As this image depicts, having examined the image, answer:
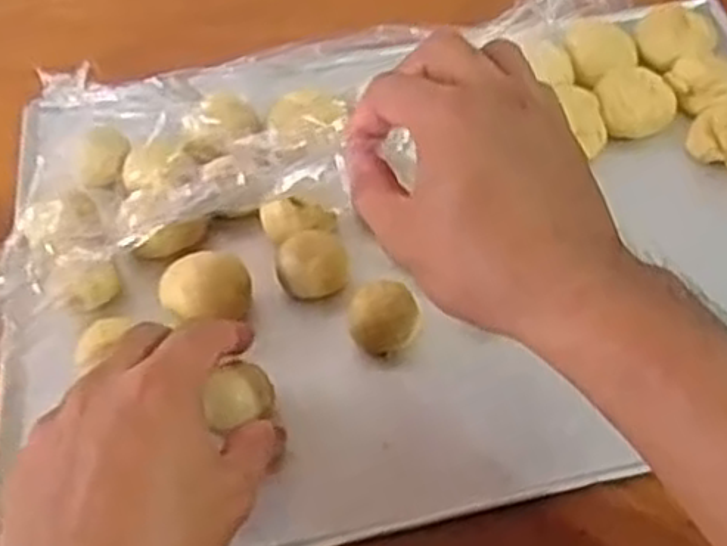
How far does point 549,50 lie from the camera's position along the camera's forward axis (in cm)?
61.1

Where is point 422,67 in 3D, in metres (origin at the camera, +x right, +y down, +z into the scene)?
(0.027, -0.088, 0.418)

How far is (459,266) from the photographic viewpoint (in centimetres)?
35.8

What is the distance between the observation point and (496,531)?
0.435 meters

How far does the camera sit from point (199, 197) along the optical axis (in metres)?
0.461

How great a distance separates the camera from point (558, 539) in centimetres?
42.9

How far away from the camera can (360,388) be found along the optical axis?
494 millimetres

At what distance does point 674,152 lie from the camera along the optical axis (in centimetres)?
56.7

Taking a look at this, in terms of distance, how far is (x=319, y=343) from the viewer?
0.519 m

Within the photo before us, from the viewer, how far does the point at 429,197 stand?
36.8 cm
